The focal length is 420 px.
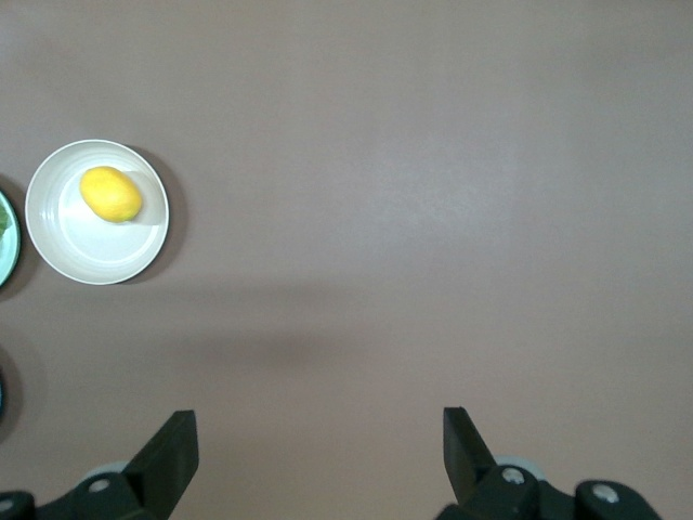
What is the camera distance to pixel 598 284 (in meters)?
0.589

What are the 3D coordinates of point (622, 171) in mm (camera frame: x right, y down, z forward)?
(380, -125, 578)

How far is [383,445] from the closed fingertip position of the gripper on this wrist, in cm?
49.6

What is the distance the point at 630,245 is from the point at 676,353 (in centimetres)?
17.0

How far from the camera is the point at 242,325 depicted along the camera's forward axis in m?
0.602

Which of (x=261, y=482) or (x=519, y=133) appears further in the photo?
(x=261, y=482)

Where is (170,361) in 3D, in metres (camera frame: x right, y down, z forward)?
(-0.260, 0.145, 0.608)

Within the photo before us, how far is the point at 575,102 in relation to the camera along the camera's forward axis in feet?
1.881

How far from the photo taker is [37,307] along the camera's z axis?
60.7cm

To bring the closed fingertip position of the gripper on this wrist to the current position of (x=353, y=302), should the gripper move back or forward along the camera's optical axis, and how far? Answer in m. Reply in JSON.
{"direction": "forward", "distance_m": 0.433}

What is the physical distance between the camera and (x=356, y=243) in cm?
59.2

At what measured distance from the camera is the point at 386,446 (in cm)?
60.9

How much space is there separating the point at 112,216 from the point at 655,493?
0.855 metres

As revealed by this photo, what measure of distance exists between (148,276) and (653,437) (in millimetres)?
765

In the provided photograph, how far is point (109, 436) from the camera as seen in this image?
617mm

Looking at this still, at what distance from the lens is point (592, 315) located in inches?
23.28

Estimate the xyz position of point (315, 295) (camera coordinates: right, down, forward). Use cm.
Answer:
(-4.8, 4.7, 59.7)

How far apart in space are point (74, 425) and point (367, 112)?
62.7cm

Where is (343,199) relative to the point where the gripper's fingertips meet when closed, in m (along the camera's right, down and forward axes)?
(0.003, -0.146, 0.425)

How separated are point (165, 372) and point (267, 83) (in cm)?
43.8

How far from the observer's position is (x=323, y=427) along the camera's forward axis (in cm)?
60.9

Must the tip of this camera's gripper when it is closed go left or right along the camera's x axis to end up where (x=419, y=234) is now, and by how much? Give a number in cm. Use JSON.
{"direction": "right", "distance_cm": 11.0}

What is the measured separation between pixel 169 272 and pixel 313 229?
21.7 centimetres
